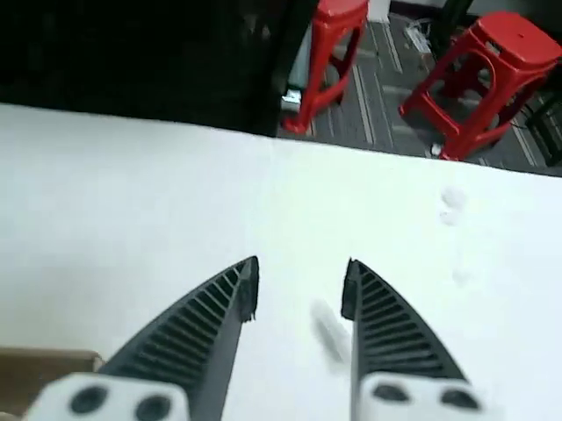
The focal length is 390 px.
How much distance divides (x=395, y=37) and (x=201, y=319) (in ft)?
7.32

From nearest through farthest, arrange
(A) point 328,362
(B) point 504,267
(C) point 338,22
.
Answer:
1. (A) point 328,362
2. (B) point 504,267
3. (C) point 338,22

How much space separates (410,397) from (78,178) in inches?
14.28

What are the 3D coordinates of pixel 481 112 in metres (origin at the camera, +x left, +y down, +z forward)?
(-0.719, -0.364, 1.474)

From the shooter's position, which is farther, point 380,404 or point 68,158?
point 68,158

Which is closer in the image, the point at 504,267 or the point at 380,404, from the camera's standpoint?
the point at 380,404

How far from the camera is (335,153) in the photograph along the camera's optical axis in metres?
0.43

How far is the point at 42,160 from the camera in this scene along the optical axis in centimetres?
36.5

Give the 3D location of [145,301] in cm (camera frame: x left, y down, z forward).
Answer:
(10.9, 6.9, 30.4)

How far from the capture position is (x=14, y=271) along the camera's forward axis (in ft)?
0.99

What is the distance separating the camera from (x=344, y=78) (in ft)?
5.25

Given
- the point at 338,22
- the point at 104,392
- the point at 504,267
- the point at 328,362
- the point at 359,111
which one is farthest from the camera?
the point at 359,111

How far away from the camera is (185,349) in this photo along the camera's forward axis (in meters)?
0.09

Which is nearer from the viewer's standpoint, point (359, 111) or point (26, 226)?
point (26, 226)

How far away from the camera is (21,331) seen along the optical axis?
276mm

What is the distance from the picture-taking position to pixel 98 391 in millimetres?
73

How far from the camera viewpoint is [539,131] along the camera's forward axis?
1813mm

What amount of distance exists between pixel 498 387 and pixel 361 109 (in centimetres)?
147.1

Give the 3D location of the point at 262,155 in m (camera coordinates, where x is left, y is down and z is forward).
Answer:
(0.027, -0.058, 0.415)

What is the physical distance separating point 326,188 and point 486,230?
0.17 m

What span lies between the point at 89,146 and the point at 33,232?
0.10 m

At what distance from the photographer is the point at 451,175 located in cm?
45.2

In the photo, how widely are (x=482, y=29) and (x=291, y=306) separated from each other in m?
1.46
